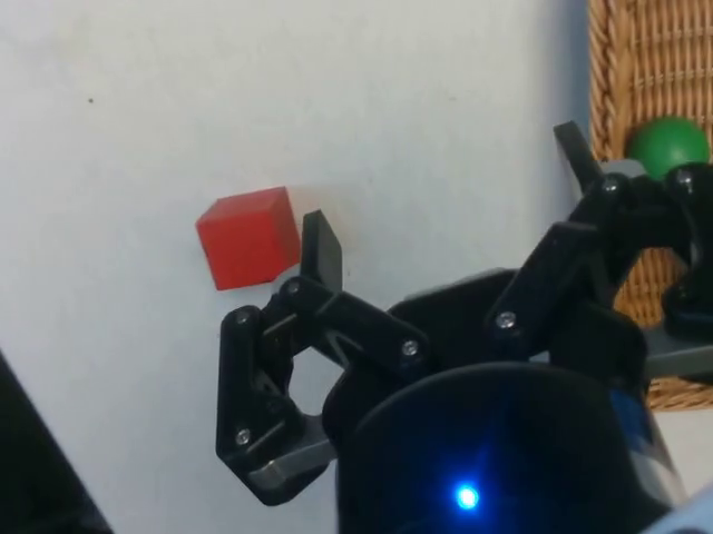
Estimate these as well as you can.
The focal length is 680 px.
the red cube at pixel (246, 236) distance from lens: 420mm.
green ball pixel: (667, 147)
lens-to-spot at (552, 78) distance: 410mm.
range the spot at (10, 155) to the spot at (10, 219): 49mm.
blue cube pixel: Can't see any blue cube.
